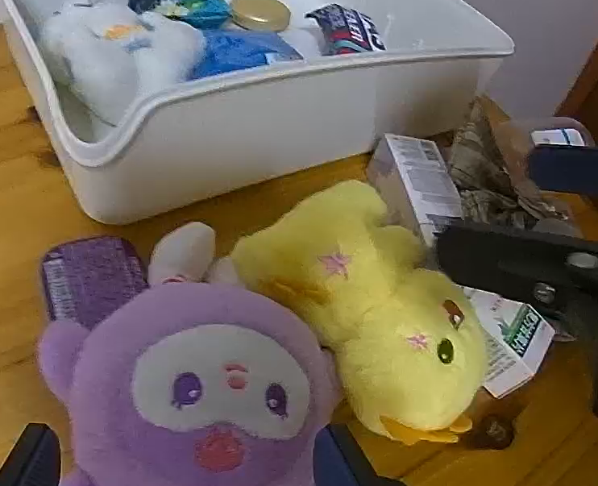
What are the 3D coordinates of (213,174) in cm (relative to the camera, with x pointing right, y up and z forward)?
(-4.3, 3.6, 25.2)

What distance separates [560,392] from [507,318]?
11.0 cm

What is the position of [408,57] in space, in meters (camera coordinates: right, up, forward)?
(0.065, 0.104, 0.262)

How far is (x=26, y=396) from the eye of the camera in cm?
18.8

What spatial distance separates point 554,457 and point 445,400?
142 millimetres

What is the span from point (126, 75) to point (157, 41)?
31 millimetres

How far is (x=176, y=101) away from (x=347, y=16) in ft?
0.72

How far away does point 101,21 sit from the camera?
270 mm

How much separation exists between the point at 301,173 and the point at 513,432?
0.669 feet

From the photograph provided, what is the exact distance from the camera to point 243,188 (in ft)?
0.95

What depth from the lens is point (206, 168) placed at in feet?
0.81

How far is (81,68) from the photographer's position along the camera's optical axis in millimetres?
254

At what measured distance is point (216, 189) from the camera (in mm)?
265

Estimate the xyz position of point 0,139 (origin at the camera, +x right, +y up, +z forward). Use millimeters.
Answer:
(-191, 75, 277)

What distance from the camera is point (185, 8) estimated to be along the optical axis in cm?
33.9

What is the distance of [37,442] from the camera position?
0.288ft

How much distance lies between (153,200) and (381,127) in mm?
153

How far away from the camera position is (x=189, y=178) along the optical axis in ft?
0.80
